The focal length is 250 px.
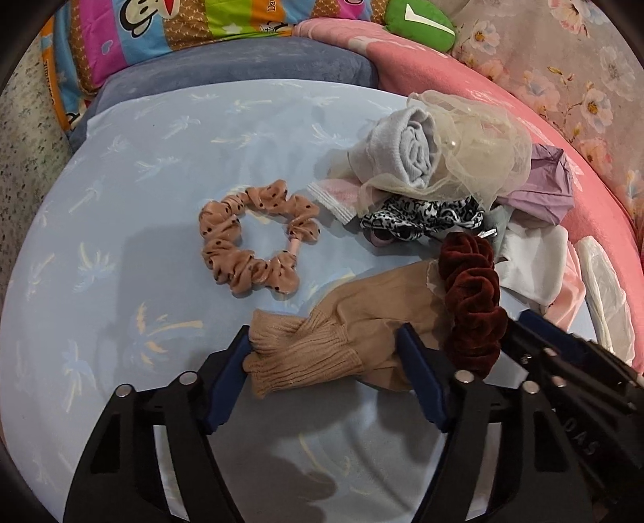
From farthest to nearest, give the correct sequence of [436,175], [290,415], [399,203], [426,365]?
1. [399,203]
2. [436,175]
3. [290,415]
4. [426,365]

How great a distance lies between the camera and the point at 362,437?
0.099 metres

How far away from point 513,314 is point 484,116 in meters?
0.145

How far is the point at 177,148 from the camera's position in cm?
18.5

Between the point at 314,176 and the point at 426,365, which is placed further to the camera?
the point at 314,176

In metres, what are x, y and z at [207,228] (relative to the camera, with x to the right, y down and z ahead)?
(-0.068, -0.019, 0.128)

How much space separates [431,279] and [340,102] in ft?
0.852

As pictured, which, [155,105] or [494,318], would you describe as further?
[155,105]

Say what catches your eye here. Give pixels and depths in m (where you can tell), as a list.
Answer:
- dotted scrunchie (253, 245)
- blue sheet (120, 200): 0.146 m
- tan sock (322, 354): 0.099 m

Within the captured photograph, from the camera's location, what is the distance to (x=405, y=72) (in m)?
0.451

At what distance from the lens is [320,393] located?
0.109 metres

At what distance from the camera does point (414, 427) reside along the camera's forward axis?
0.343 ft

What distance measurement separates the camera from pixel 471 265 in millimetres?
105

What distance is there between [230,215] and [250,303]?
0.056 m

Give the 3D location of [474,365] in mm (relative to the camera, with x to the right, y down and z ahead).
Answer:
(69, 48, 95)

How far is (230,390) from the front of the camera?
77mm

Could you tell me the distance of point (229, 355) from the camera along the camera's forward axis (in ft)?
0.281

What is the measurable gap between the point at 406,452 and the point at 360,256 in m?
0.119
